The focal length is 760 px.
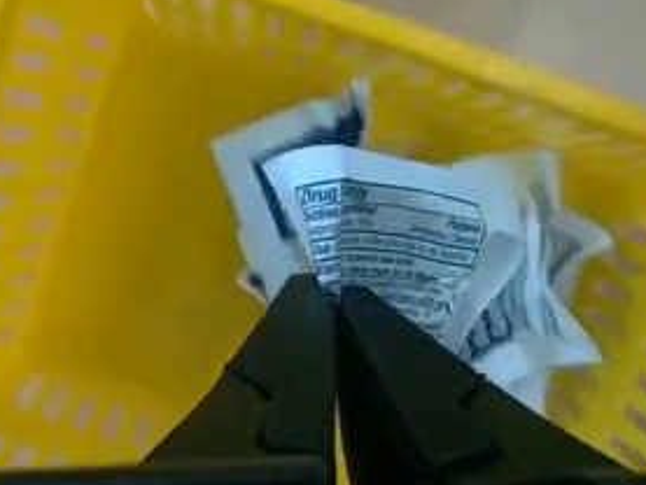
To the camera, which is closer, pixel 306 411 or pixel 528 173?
pixel 306 411

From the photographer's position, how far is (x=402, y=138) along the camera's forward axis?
7.25 inches

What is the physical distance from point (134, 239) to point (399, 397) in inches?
4.96

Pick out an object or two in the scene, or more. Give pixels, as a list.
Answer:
- white-grey sachet [418,234]

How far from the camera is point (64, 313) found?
0.188 meters

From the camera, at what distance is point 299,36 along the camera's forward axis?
142mm

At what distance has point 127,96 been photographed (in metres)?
0.178

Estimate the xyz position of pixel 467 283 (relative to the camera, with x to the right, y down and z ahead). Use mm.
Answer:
(29, 8, 159)

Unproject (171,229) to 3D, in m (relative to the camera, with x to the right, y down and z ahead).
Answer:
(-0.038, -0.003, 0.187)

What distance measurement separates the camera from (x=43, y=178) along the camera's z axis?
0.162 m

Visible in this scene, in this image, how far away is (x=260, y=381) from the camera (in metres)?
0.076

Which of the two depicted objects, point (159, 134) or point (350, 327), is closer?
point (350, 327)

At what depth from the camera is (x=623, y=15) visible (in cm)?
18.8

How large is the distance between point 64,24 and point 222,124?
0.049m

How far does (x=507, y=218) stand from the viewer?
6.40 inches

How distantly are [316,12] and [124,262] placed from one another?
9.0cm

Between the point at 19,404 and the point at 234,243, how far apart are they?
0.206 ft
